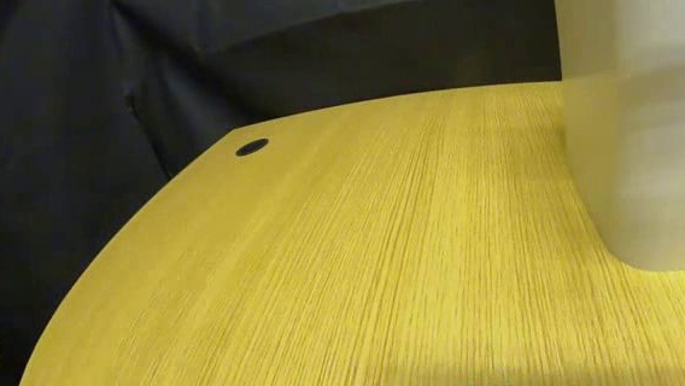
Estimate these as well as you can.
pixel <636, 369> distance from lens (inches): 4.6
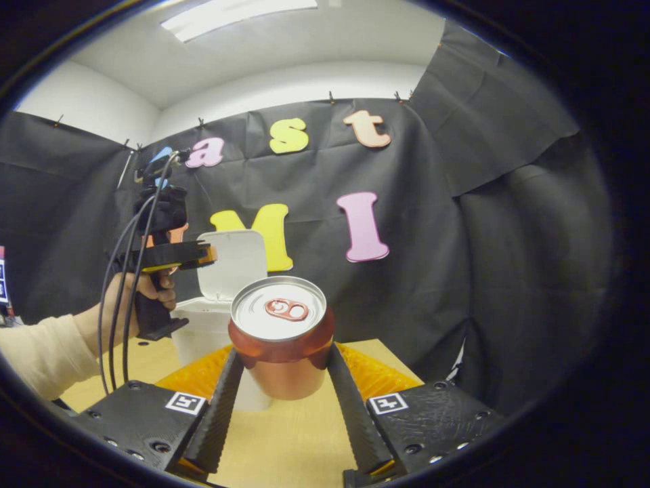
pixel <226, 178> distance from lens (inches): 36.0
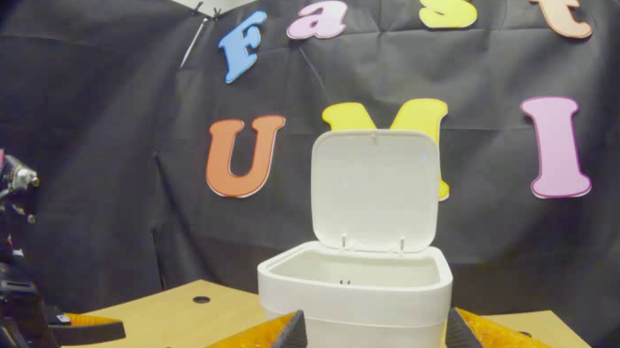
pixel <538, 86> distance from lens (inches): 21.3
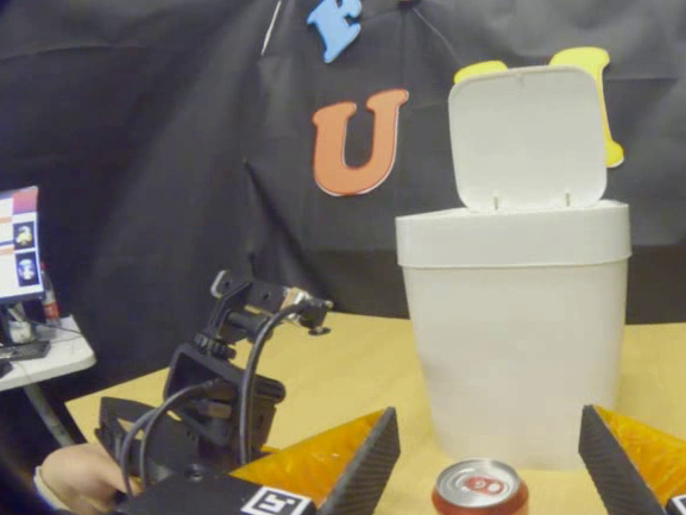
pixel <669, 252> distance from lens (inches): 20.2
